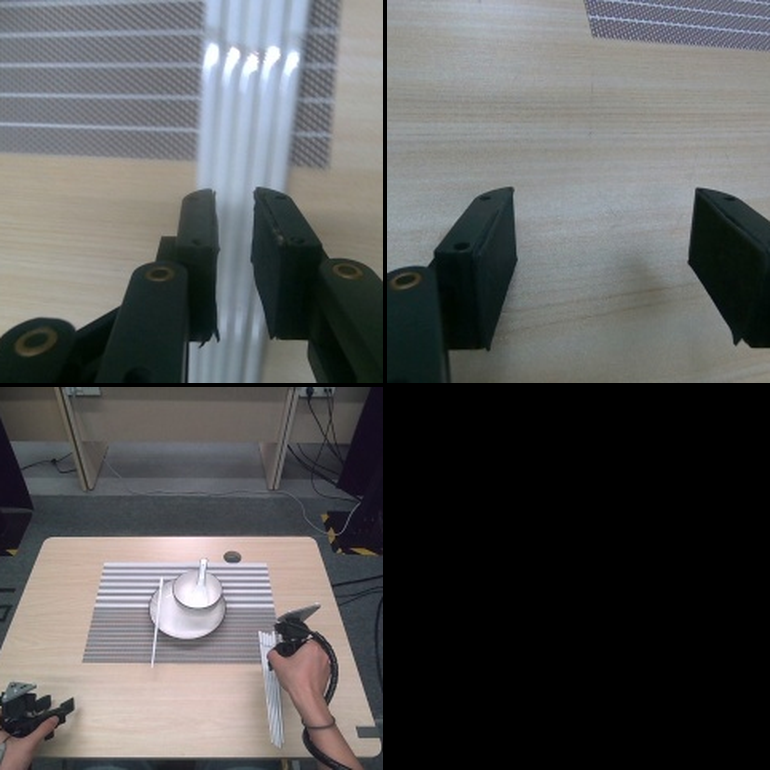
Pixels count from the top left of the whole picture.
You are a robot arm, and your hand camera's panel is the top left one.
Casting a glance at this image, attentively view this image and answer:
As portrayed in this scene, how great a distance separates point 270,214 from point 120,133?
0.085m

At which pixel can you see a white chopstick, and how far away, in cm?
(245, 120), 12.9 cm

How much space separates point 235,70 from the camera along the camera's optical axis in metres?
0.128

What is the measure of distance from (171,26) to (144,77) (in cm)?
2.3

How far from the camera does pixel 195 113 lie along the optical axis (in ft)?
0.459

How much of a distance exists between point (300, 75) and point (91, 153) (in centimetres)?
9.1

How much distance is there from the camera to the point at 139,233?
0.148 m

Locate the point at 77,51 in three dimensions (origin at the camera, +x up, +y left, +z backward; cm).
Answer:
(5.9, 4.8, -14.8)

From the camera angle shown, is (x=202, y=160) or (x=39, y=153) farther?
(x=39, y=153)

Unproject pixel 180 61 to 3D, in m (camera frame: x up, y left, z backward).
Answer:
(0.052, 0.004, -0.140)

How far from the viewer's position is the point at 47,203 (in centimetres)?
15.6

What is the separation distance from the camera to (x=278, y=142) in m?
0.128

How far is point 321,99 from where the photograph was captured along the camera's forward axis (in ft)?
0.424

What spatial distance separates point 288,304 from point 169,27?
115 mm

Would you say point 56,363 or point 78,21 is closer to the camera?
point 56,363

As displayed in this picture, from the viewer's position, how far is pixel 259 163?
129 mm

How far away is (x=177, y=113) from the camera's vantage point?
141 mm

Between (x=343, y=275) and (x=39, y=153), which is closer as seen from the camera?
(x=343, y=275)
